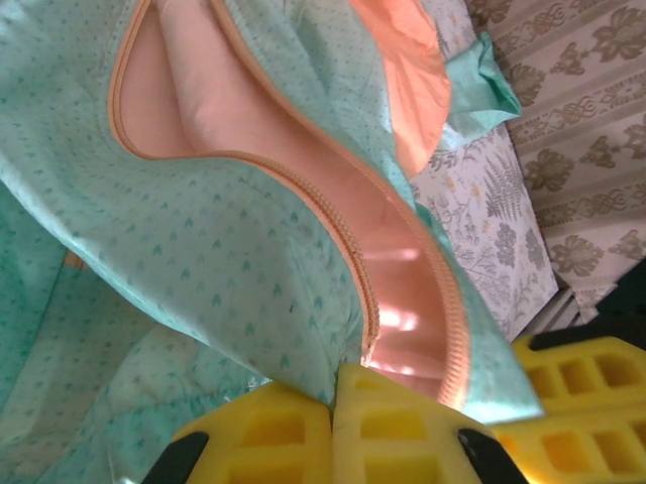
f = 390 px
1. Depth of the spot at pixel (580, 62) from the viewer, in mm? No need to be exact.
547 mm.
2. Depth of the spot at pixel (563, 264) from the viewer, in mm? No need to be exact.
616 mm.
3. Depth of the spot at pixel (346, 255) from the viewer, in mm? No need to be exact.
93 mm.
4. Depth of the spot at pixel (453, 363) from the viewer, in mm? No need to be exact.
109 mm.
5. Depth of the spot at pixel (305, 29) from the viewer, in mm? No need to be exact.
250 mm.
